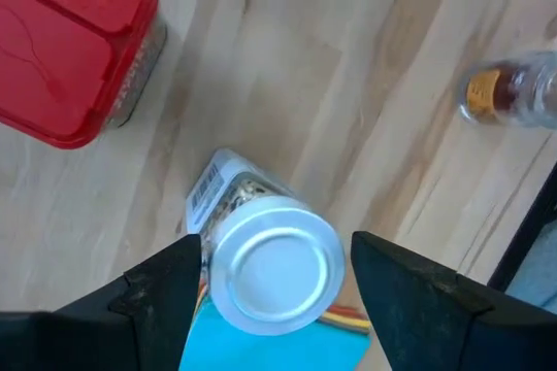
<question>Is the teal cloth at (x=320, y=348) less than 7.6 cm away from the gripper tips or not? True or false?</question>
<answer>false</answer>
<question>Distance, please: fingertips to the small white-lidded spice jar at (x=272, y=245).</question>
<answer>1.4 cm</answer>
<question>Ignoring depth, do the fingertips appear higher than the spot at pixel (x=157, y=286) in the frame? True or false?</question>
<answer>true</answer>
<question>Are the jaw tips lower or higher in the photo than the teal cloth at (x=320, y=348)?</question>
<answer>higher</answer>
